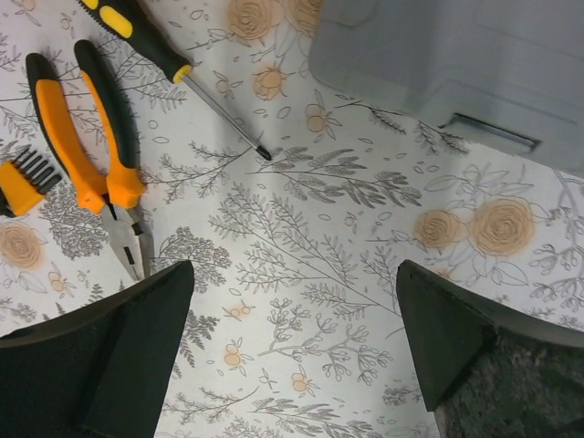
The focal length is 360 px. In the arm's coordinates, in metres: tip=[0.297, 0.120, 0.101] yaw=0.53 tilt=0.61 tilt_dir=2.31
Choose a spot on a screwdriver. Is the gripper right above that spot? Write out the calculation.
Screwdriver: pixel (122, 17)
Spot straight below the gripper: (315, 211)
Gap right in the image ~ -0.109 m
Gap up in the image ~ 0.116 m
Image right, in the arm's axes = (cos(yaw), sin(yaw)) = (cos(0.53), sin(0.53)) = (0.863, 0.506)
Image up, in the arm's axes = (-sin(yaw), cos(yaw)) = (-0.506, 0.863)
Move = gap right * image right + gap up * image up = -0.109 * (0.863, 0.506) + 0.116 * (-0.506, 0.863) = (-0.153, 0.045) m
Target = tip + move = (0.297, 0.120) + (-0.153, 0.045) = (0.144, 0.165) m
Distance to move = sqrt((-0.153)**2 + 0.045**2) = 0.159 m
Lined up (within 0.02 m)? 0.159 >= 0.02, so no
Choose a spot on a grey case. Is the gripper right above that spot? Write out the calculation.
Grey case: pixel (489, 68)
Spot straight below the gripper: (315, 211)
Gap right in the image ~ 0.083 m
Gap up in the image ~ 0.082 m
Image right, in the arm's axes = (cos(yaw), sin(yaw)) = (cos(0.53), sin(0.53)) = (0.863, 0.506)
Image up, in the arm's axes = (-sin(yaw), cos(yaw)) = (-0.506, 0.863)
Move = gap right * image right + gap up * image up = 0.083 * (0.863, 0.506) + 0.082 * (-0.506, 0.863) = (0.030, 0.113) m
Target = tip + move = (0.297, 0.120) + (0.030, 0.113) = (0.327, 0.233) m
Distance to move = sqrt(0.030**2 + 0.113**2) = 0.117 m
Lined up (within 0.02 m)? 0.117 >= 0.02, so no
